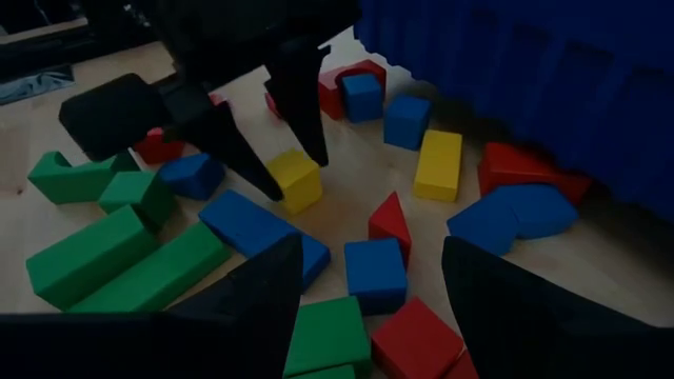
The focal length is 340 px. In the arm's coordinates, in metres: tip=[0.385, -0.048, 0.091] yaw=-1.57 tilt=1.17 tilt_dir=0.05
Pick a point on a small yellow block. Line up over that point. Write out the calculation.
Small yellow block: at (295, 179)
Spot straight below the gripper: (376, 334)
Error right in the image ≈ -0.046 m
Error up in the image ≈ 0.102 m
Image right, in the arm's axes = (cos(yaw), sin(yaw)) = (cos(-1.57), sin(-1.57)) = (0.001, -1.000)
Image up, in the arm's axes = (-sin(yaw), cos(yaw)) = (1.000, 0.001)
Move = error right × image right + error up × image up = -0.046 × (0.001, -1.000) + 0.102 × (1.000, 0.001) = (0.102, 0.046) m
Target = tip + move = (0.385, -0.048) + (0.102, 0.046) = (0.487, -0.002) m
Distance to move = √(0.102² + 0.046²) = 0.112 m
Lined up to begin with (within 0.02 m)? 0.112 ≥ 0.02, so no
